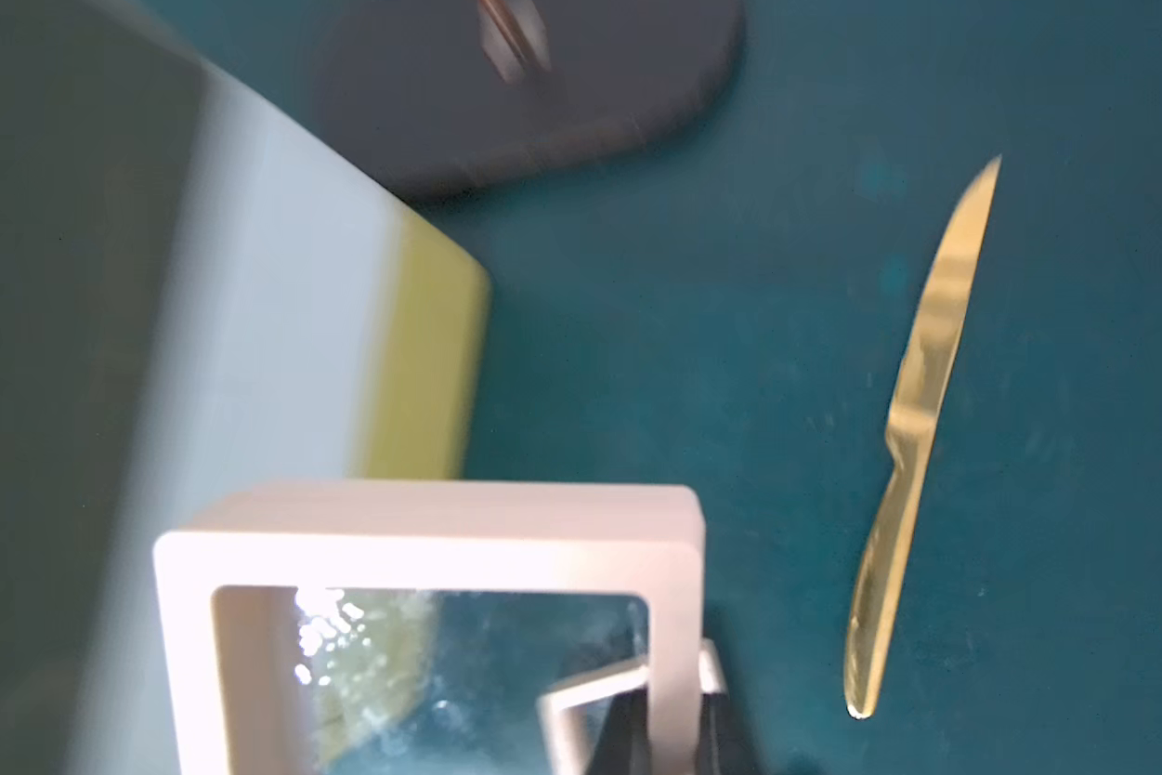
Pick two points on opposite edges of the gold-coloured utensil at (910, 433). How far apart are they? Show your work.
True size ≈ 20.5 cm
Edges: (848, 707), (966, 190)
Apparent size = sqrt((966 - 848)^2 + (707 - 190)^2) = 530 px
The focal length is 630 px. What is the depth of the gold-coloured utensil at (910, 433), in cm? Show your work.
Distance = focal length * true size / apparent size = 630 * 20.5 / 530 = 24.4 cm
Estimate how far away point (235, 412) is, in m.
0.168
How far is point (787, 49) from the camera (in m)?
0.291
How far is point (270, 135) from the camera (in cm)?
16.9
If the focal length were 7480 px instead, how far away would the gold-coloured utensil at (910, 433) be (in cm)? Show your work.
Distance = focal length * true size / apparent size = 7480 * 20.5 / 530 = 289.3 cm
